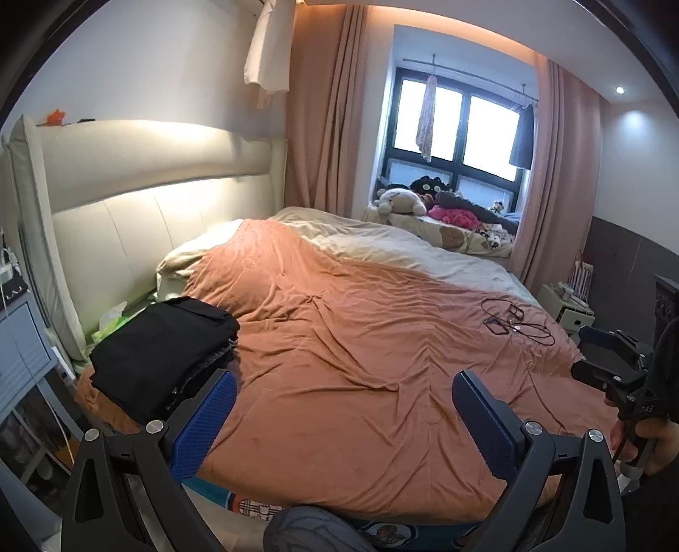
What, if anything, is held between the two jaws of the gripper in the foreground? Nothing
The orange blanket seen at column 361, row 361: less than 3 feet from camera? Yep.
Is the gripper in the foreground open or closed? The gripper is open, with its two jaws spread well apart.
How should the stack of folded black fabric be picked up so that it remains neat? Support the stack from underneath and lift it slowly while keeping it level, so that the folds stay in place.
